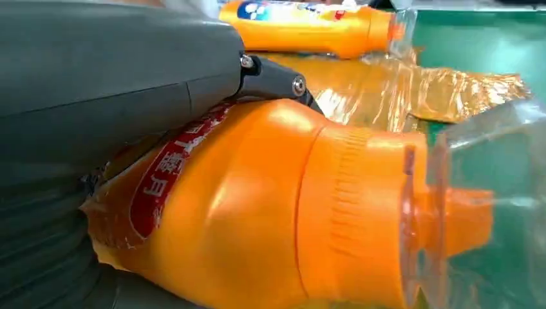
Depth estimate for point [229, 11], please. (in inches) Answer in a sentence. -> Along the camera's viewing axis, point [229, 11] is 16.6 inches out.
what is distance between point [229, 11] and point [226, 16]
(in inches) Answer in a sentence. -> The direct distance between point [229, 11] and point [226, 16] works out to 0.3 inches.
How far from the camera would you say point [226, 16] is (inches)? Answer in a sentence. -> The z-distance from the camera to point [226, 16] is 16.6 inches.
